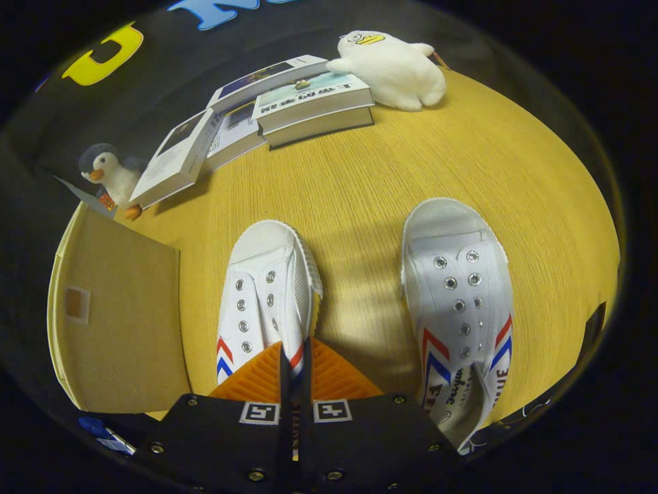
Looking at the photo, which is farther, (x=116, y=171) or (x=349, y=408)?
(x=116, y=171)

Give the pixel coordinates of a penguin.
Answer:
[107,171]

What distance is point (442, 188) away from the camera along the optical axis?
21.7 cm

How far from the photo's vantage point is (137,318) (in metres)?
0.165

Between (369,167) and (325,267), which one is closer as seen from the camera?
(325,267)

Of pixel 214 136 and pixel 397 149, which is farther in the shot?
pixel 214 136

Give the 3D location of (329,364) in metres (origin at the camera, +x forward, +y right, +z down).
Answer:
(0.105, 0.002, 0.072)

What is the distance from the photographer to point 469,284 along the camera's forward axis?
0.429ft

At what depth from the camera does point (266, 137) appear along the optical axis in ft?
0.923

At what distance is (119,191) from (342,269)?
0.506 meters

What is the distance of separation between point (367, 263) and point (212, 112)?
461 mm

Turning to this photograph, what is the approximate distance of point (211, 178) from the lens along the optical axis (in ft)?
1.087

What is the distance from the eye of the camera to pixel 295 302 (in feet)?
0.421

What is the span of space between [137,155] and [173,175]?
0.596 meters

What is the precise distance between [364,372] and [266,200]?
9.77 inches

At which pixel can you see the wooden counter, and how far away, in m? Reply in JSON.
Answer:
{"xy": [371, 192], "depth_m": 0.237}

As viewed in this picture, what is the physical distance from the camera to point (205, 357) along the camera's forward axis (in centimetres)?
20.8

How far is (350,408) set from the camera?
2.45 inches

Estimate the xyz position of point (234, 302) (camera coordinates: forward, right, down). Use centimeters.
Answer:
(14.4, -6.6, 4.5)
